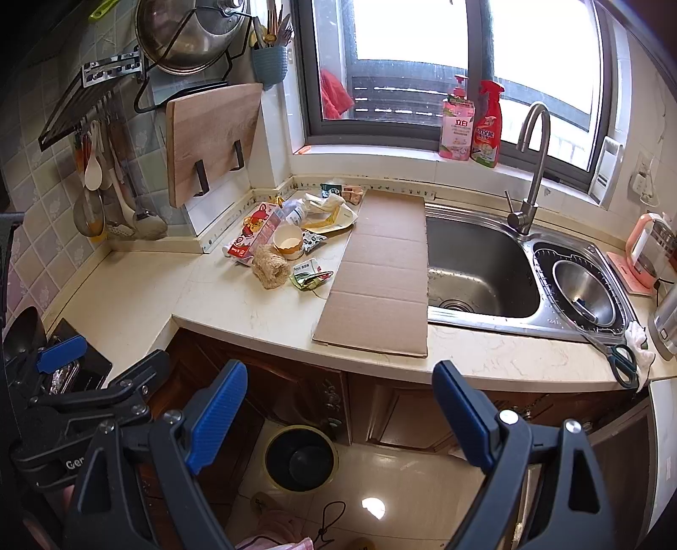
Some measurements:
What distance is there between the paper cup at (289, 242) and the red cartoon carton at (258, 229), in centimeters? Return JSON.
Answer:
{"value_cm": 7.7}
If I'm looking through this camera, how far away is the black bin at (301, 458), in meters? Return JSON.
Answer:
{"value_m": 0.846}
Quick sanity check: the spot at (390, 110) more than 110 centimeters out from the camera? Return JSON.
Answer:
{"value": false}
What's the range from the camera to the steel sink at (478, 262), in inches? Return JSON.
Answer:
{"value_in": 26.6}
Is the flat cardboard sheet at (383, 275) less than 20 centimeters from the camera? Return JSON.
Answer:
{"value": false}
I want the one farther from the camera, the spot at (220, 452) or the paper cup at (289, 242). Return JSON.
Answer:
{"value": "spot at (220, 452)"}
